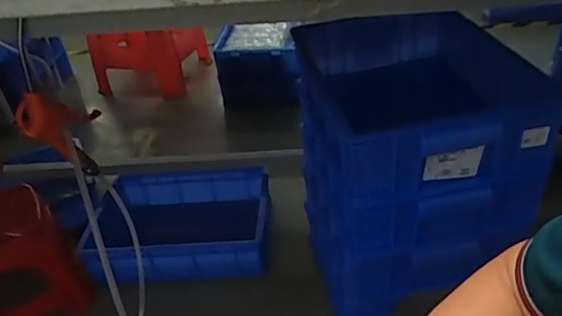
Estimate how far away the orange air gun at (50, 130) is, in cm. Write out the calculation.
Endpoints: (25, 93), (98, 173)
True size: about 14.3 cm
Apparent size = sqrt((98 - 25)^2 + (173 - 93)^2) = 108 px
Focal length: about 490 px
Distance from the camera = focal length * true size / apparent size = 490 * 14.3 / 108 = 64.9 cm
